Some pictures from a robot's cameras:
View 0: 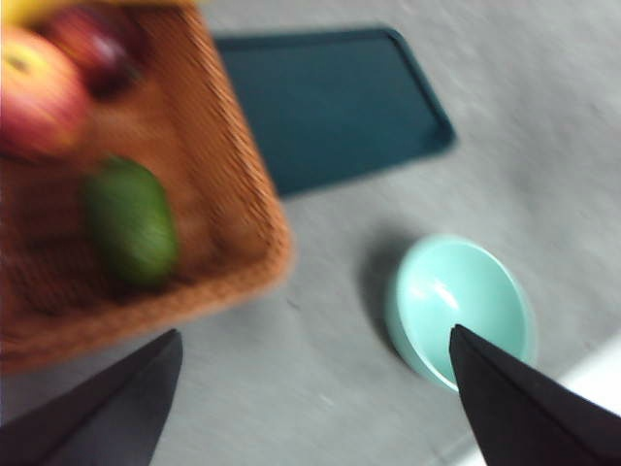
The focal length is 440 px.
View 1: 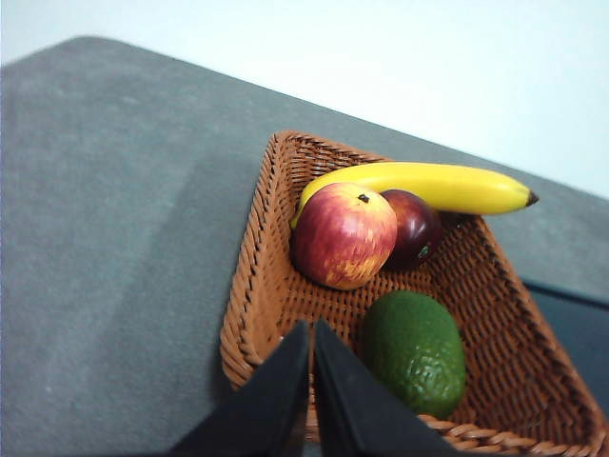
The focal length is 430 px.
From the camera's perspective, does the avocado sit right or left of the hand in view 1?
right
